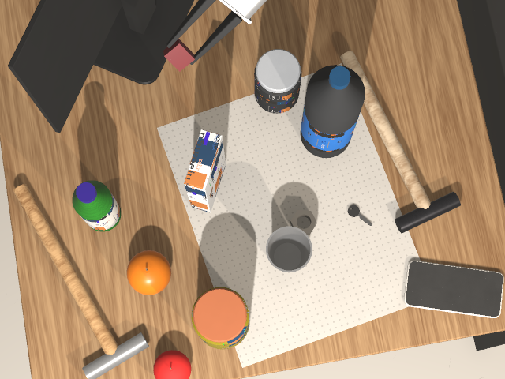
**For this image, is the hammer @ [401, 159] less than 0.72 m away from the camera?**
Nope

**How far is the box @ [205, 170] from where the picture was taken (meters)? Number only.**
1.56

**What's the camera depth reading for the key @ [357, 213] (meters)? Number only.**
1.74

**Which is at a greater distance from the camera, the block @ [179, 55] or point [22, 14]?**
point [22, 14]

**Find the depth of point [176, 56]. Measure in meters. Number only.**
1.57

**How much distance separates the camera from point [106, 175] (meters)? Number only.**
1.76

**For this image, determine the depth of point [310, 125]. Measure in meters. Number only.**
1.62

